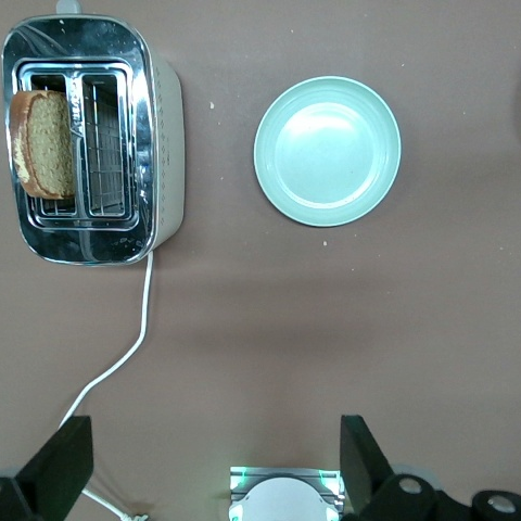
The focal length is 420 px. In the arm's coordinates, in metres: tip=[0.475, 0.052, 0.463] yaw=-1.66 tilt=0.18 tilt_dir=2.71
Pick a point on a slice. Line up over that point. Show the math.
Slice: pixel (39, 116)
Spot straight below the gripper: (256, 226)
Error right in the picture ≈ -0.198 m
Error up in the picture ≈ 0.143 m
Picture right, in the arm's axes = (cos(yaw), sin(yaw)) = (cos(-1.66), sin(-1.66)) = (-0.089, -0.996)
Picture up, in the arm's axes = (-sin(yaw), cos(yaw)) = (0.996, -0.089)
Move = error right × picture right + error up × picture up = -0.198 × (-0.089, -0.996) + 0.143 × (0.996, -0.089) = (0.160, 0.184) m
Target = tip + move = (0.475, 0.052) + (0.160, 0.184) = (0.635, 0.236) m
Distance to move = √(0.160² + 0.184²) = 0.244 m
Lined up before the move (within 0.02 m)? 0.244 ≥ 0.02, so no
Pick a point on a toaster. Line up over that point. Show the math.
Toaster: pixel (122, 91)
Spot straight below the gripper: (256, 226)
Error right in the picture ≈ -0.123 m
Error up in the picture ≈ 0.166 m
Picture right, in the arm's axes = (cos(yaw), sin(yaw)) = (cos(-1.66), sin(-1.66)) = (-0.089, -0.996)
Picture up, in the arm's axes = (-sin(yaw), cos(yaw)) = (0.996, -0.089)
Move = error right × picture right + error up × picture up = -0.123 × (-0.089, -0.996) + 0.166 × (0.996, -0.089) = (0.176, 0.108) m
Target = tip + move = (0.475, 0.052) + (0.176, 0.108) = (0.651, 0.160) m
Distance to move = √(0.176² + 0.108²) = 0.206 m
Lined up before the move (within 0.02 m)? 0.206 ≥ 0.02, so no
